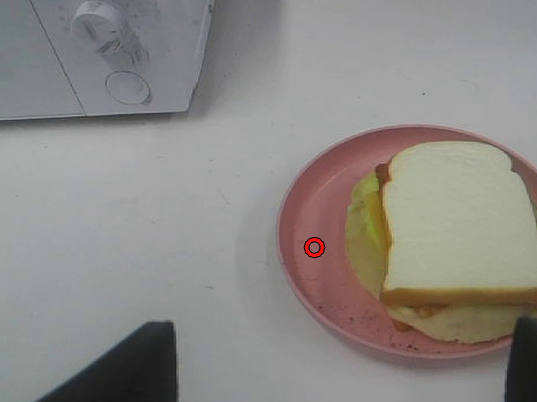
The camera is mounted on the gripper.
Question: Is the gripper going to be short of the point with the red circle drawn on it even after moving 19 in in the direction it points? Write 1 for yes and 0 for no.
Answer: 0

